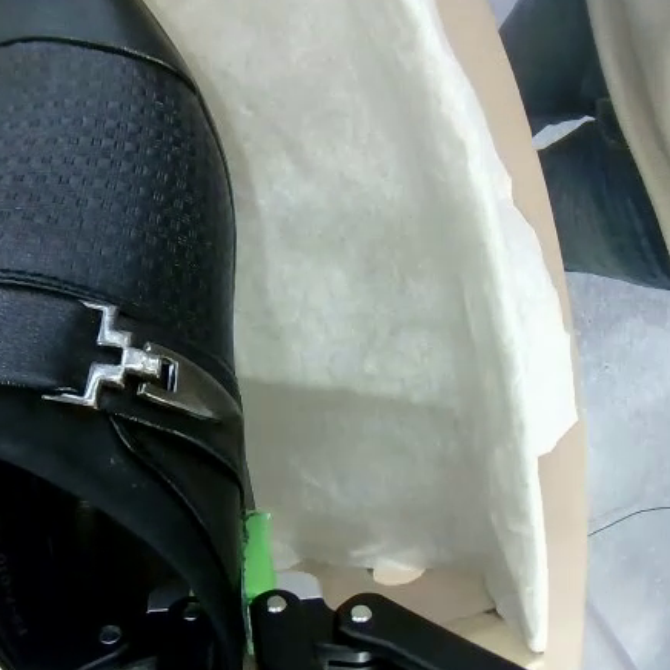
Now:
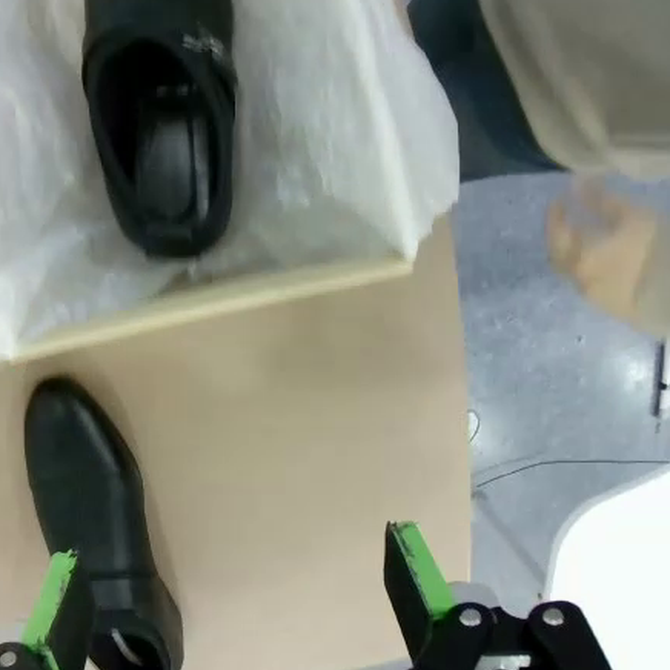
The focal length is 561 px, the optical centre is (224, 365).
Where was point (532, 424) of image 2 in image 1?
[630, 473]
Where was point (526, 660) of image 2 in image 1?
on the gripper
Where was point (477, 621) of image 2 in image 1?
on the gripper
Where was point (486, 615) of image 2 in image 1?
on the gripper
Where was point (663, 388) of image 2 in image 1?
out of view
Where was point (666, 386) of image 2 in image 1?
out of view
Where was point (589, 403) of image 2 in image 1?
out of view
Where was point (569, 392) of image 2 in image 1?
[667, 435]
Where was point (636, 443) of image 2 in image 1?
out of view
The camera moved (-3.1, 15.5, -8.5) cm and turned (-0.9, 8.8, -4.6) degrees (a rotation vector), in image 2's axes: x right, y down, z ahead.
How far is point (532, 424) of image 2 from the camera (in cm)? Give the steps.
Same point in image 1: (630, 473)
Lens distortion: too large to triangulate
Estimated depth ≈ 130.0 cm
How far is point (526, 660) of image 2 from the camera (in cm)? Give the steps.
Same point in image 1: it moves with the camera, so can't triangulate
Estimated depth ≈ 8.2 cm
